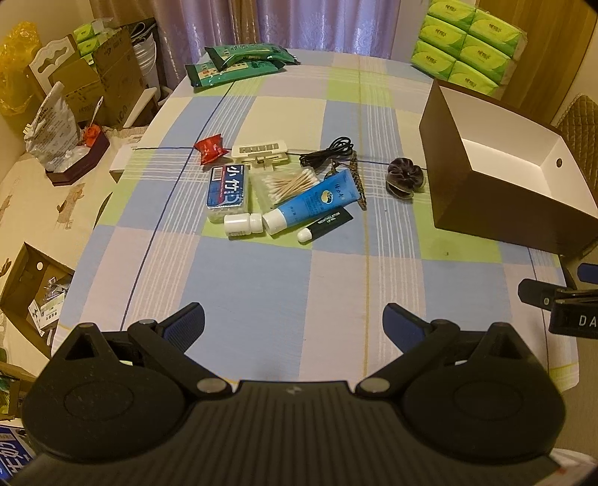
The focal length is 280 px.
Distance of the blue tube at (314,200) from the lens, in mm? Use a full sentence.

From the lens, the blue tube at (314,200) is about 358 mm away.

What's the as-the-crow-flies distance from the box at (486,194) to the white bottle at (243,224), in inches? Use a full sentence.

The 3D distance between the box at (486,194) and the white bottle at (243,224) comes to 12.1 in.

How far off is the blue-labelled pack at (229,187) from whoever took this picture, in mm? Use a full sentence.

The camera is separated from the blue-labelled pack at (229,187) by 361 mm.

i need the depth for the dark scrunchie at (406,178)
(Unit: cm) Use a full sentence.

In this image, the depth of the dark scrunchie at (406,178) is roughly 38.6 cm.

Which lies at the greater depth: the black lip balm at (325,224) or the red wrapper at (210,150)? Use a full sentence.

For the black lip balm at (325,224) versus the red wrapper at (210,150), the deeper object is the red wrapper.

